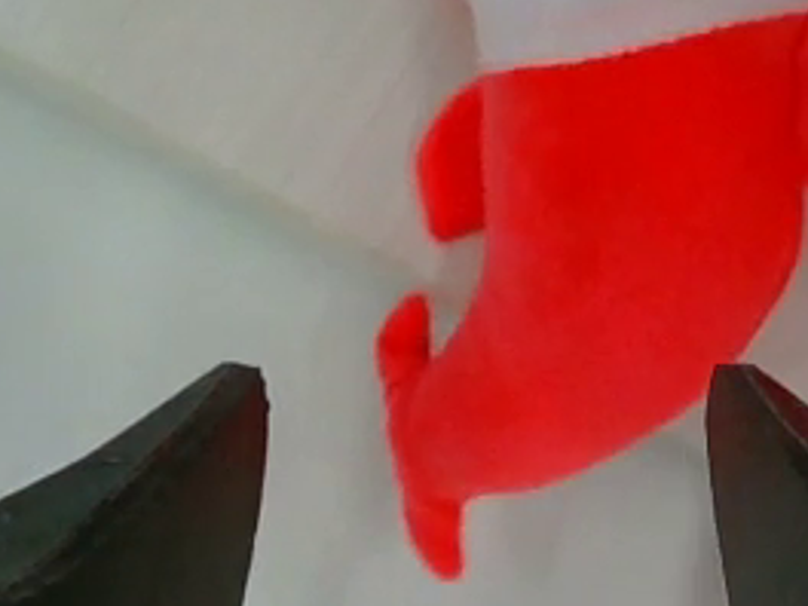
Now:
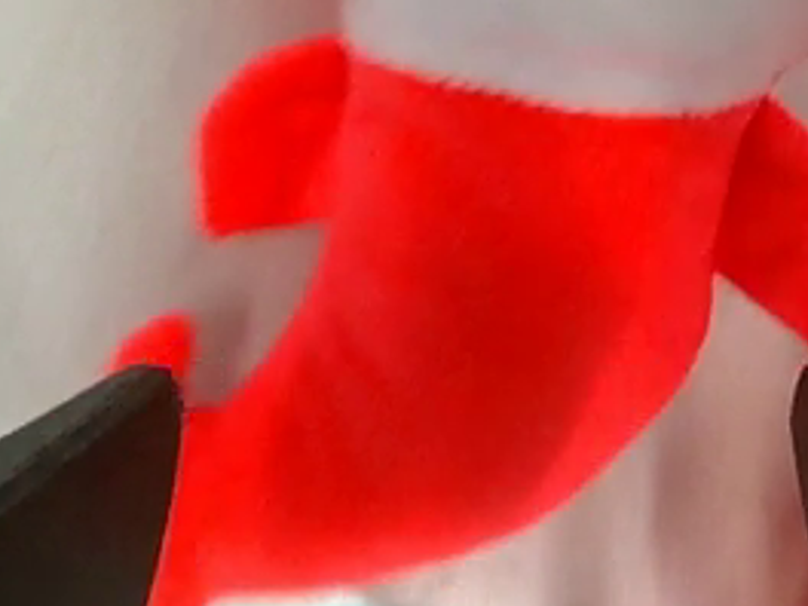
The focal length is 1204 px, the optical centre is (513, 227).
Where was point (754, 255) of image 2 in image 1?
moved
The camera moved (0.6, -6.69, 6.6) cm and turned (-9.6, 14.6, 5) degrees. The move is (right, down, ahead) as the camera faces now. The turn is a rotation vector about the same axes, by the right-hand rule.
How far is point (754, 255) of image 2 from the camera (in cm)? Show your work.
Same point in image 1: it moved, so can't triangulate
Estimated depth: about 20.9 cm
